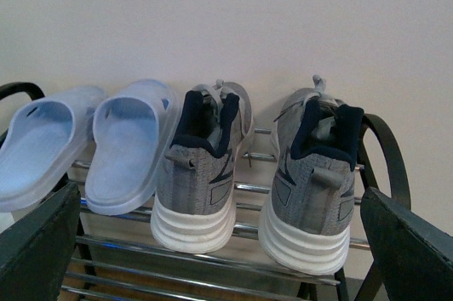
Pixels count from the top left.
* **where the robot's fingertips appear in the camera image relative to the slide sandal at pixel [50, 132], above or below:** Below
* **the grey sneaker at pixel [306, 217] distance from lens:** 27.0 centimeters
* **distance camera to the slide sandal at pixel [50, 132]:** 43.0 centimeters
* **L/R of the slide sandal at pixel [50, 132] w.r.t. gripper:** Left
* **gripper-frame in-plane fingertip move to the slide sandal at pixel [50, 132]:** Left 19.1 centimeters, down 16.0 centimeters
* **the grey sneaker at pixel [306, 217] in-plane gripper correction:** Right 8.2 centimeters, down 13.3 centimeters
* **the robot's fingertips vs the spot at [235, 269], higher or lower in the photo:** Higher
